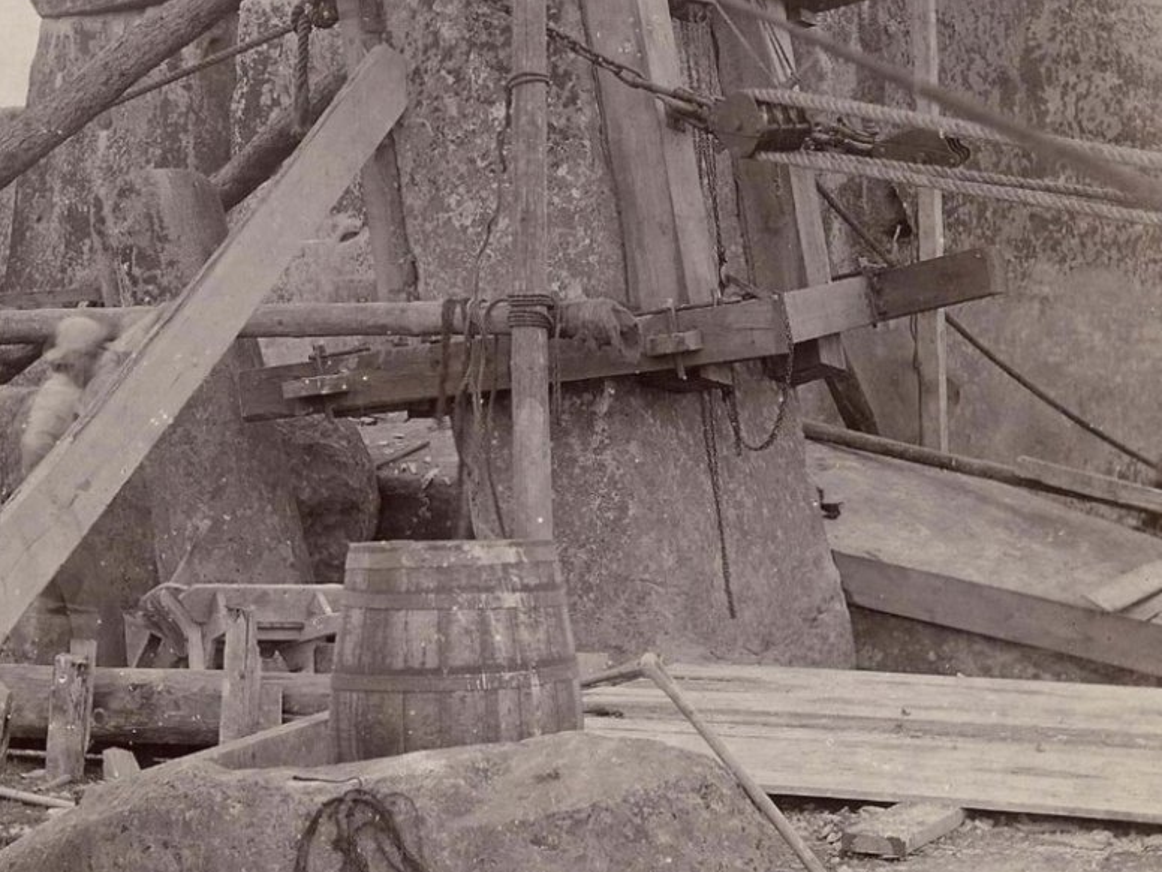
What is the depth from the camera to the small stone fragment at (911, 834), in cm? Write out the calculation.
Edge pixels: (842, 833), (964, 823)
Actual size across the line of sight ≈ 26.6 cm
Apparent size = √((964 − 842)² + (833 − 823)²) = 122 px
Focal length ≈ 1970 px
Distance = focal length × actual size ÷ apparent size = 1970 × 26.6 ÷ 122 = 429.5 cm
